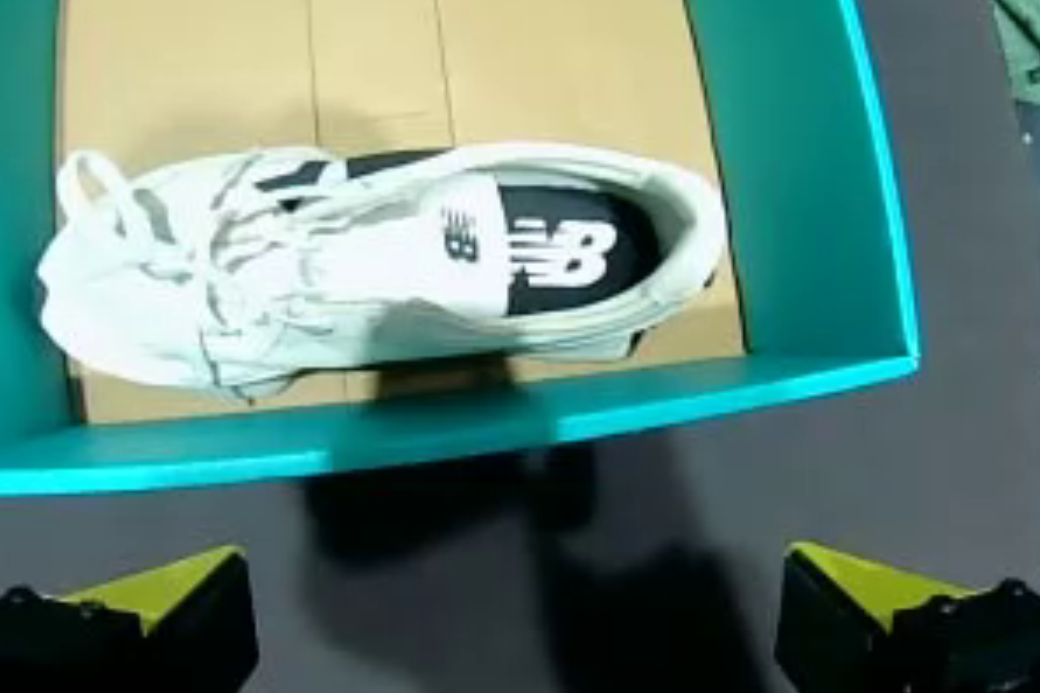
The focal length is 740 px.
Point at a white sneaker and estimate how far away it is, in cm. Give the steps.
Position in the image: (232, 274)
Edges: (380, 160), (383, 363)
Size in pixels = √((383 − 380)² + (363 − 160)²) = 203 px
True size ≈ 7.5 cm
Depth = focal length × true size ÷ size in pixels = 740 × 7.5 ÷ 203 = 27.3 cm
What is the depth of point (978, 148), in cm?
44.4
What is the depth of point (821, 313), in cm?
31.4
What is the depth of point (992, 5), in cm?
141.7
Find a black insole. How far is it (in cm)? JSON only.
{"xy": [583, 243], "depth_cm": 32.4}
